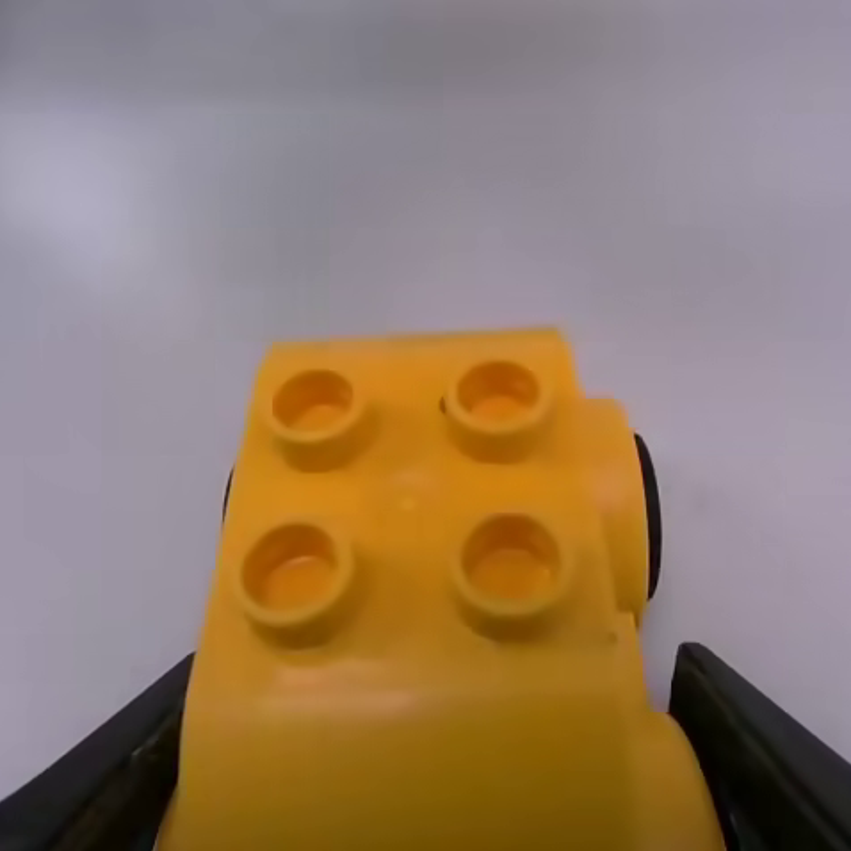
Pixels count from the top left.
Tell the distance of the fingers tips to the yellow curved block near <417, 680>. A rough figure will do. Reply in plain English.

Measured from the fingertips, the yellow curved block near <417, 680> is 0.05 m away.

